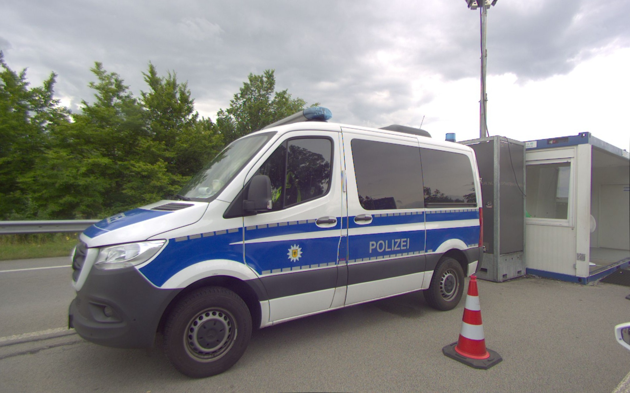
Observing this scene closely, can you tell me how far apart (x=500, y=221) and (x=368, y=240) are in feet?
13.3

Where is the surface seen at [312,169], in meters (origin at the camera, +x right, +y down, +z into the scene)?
(-0.06, -0.32, 3.61)

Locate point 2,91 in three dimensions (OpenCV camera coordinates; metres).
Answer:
(-12.19, -4.00, 12.52)

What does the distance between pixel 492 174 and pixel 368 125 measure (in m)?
3.62

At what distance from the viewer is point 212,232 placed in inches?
105

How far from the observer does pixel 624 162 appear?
10.1m

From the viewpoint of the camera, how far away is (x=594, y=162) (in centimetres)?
1056

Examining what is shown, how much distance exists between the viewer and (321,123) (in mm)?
3435

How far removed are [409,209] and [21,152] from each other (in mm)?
15351

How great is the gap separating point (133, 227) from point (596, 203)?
1333 centimetres

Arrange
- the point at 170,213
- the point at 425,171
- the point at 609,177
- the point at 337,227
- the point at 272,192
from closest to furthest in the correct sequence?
the point at 170,213 < the point at 337,227 < the point at 425,171 < the point at 272,192 < the point at 609,177

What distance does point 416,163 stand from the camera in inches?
161

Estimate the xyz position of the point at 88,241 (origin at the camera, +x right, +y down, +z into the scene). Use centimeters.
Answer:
(-178, 32, 251)

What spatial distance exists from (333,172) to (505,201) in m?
4.66

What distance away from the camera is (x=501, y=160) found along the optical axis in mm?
6408

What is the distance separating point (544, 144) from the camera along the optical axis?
664 centimetres

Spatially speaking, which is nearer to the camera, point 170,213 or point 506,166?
point 170,213

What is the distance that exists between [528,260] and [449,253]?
3351 millimetres

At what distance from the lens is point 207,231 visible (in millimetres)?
2651

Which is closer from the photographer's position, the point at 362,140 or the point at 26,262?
the point at 362,140

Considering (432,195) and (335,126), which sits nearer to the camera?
(335,126)

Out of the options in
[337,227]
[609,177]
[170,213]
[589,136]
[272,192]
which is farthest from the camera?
[609,177]

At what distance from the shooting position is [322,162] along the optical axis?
3635 millimetres
